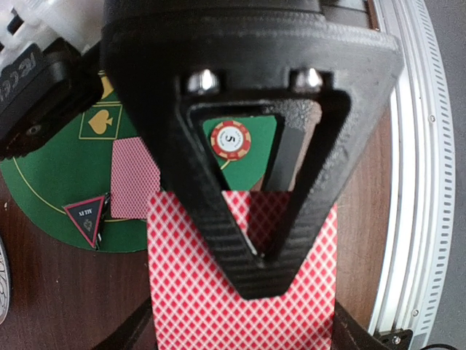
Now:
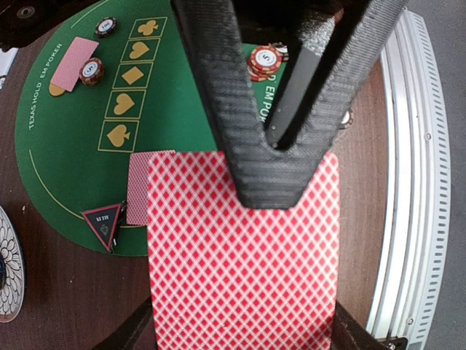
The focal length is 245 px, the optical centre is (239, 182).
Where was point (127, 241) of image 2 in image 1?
[112, 236]
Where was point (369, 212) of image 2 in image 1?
[373, 198]
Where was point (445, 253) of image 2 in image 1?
[451, 241]
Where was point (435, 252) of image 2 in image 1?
[441, 240]
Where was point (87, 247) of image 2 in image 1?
[70, 244]
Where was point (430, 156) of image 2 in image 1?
[434, 139]
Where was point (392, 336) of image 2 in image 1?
[397, 328]
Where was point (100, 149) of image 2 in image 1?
[82, 138]
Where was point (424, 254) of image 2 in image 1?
[429, 243]
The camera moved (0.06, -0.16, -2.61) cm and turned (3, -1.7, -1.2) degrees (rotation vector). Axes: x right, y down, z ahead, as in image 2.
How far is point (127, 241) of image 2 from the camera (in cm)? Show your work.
Same point in image 1: (112, 236)
Lens distortion: too large to triangulate
Depth ≈ 27.4 cm
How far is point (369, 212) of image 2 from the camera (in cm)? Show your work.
Same point in image 1: (373, 198)
Lens distortion: too large to triangulate
Depth ≈ 28.2 cm
